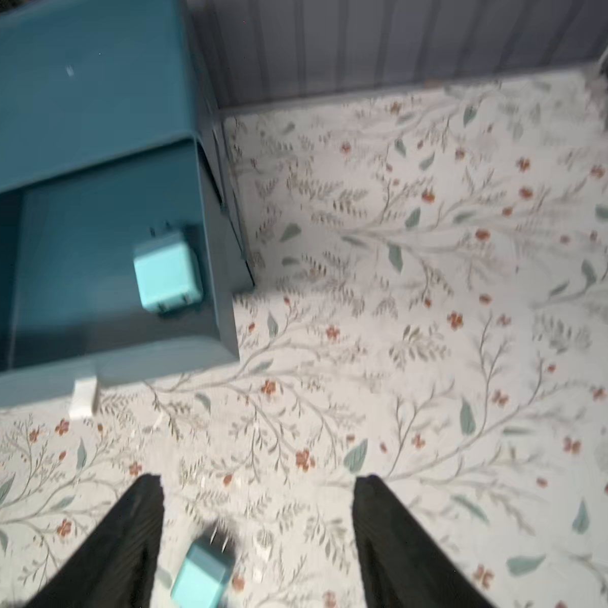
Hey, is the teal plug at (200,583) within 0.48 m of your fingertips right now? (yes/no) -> Yes
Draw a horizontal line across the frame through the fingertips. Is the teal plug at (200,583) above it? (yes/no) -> No
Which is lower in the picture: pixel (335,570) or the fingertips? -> Pixel (335,570)
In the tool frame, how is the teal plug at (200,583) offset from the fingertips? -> 0.056 m to the left; 0.248 m down; 0.097 m forward
